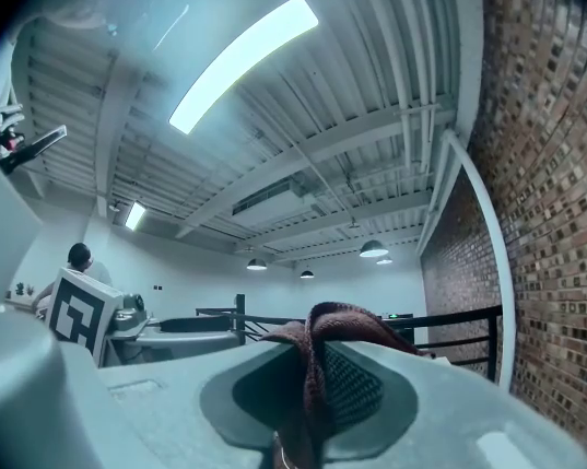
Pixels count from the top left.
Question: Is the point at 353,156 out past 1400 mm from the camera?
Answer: yes

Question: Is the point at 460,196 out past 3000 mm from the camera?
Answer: no

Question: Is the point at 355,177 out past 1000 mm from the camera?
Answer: yes

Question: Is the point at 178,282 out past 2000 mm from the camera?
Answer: yes

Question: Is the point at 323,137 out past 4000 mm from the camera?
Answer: no

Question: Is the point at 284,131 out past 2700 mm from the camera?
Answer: no

